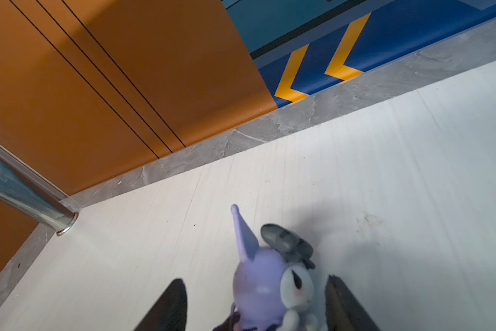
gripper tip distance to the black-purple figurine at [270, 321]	0.013 m
